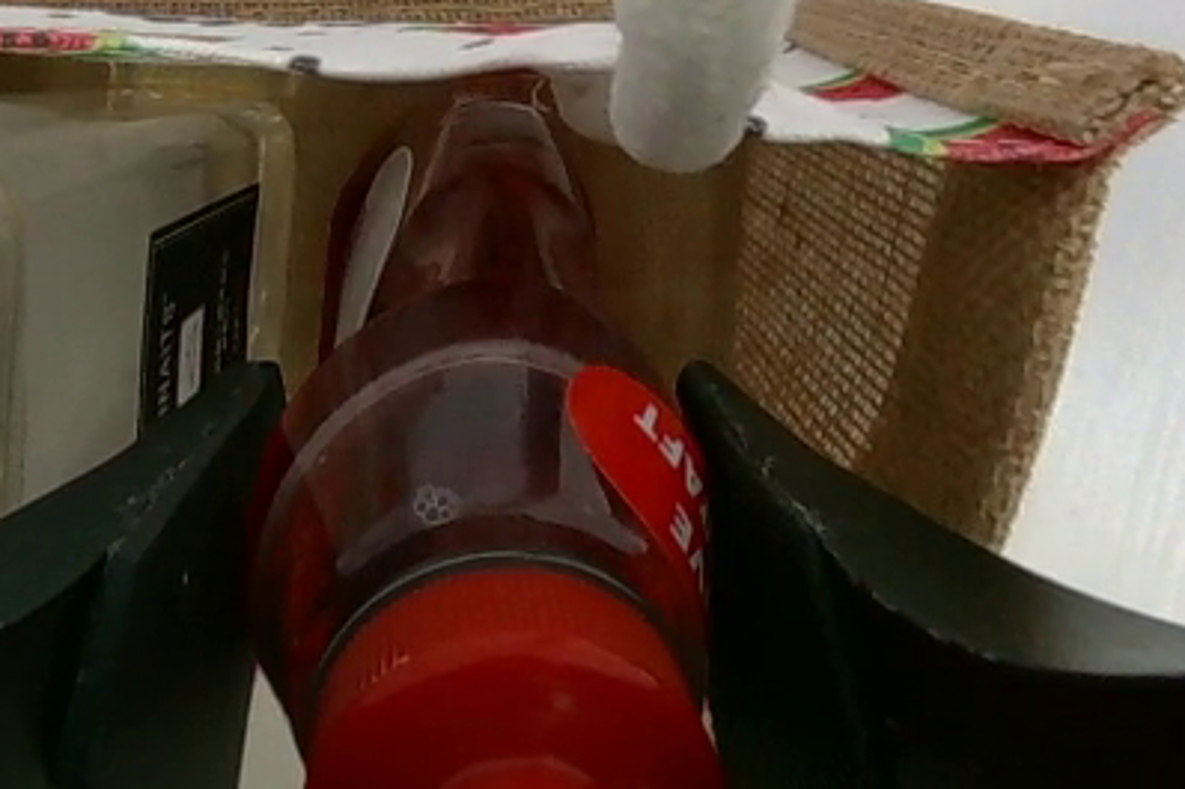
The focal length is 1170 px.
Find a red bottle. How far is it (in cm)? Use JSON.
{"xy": [480, 522], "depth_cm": 9.2}
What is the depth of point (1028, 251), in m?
0.12
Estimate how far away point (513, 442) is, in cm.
10.0
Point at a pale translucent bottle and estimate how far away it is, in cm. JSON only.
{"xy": [37, 272], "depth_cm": 12.1}
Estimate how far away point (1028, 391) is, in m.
0.12
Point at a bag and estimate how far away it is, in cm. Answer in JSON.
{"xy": [882, 278], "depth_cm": 15.6}
